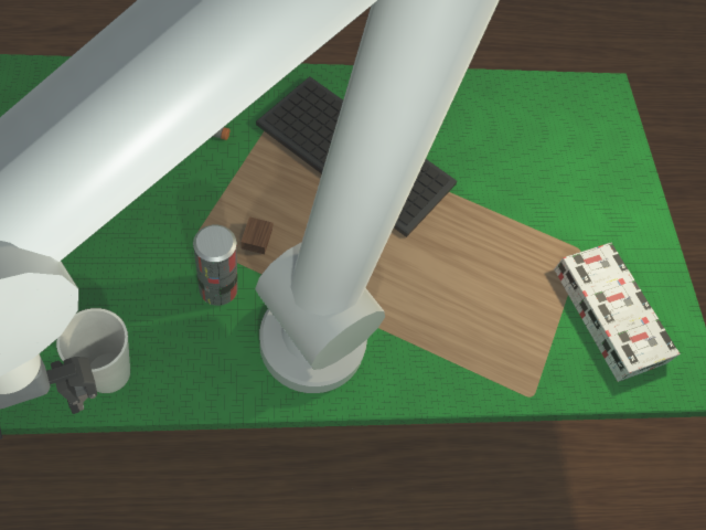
- estimated depth of the block at 256,235 (cm): 105.1
- distance camera to the can at 216,264 (cm): 90.6
- which farther the box at 616,311 vs the surface at 61,161: box at 616,311
- sensor-to-cup at 99,346 distance (cm): 93.8
